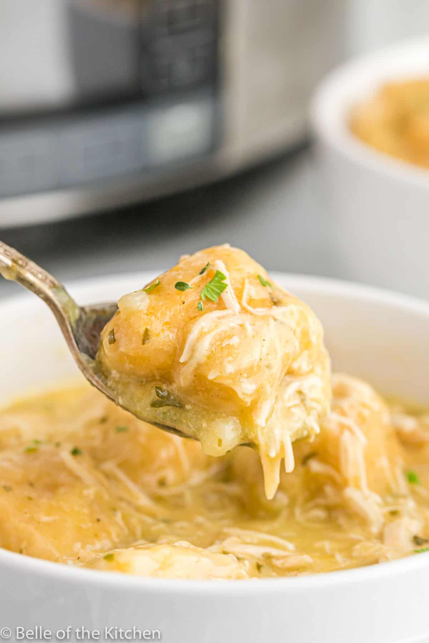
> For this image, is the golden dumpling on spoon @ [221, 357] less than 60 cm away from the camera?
Yes
